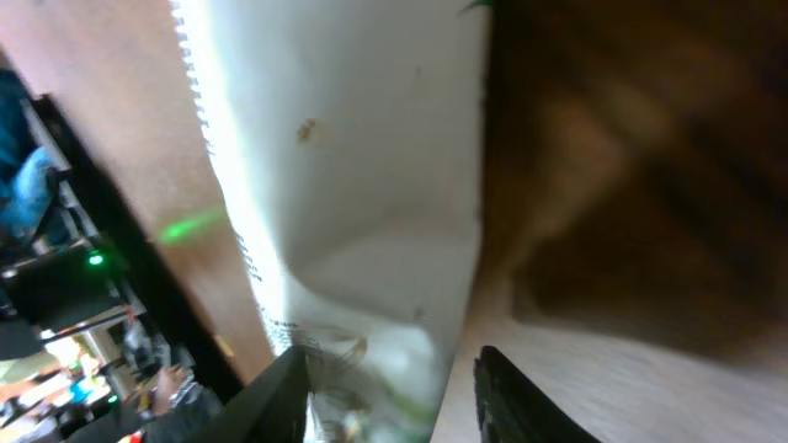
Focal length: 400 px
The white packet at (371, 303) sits 0.019 meters from the gripper's fingertips.
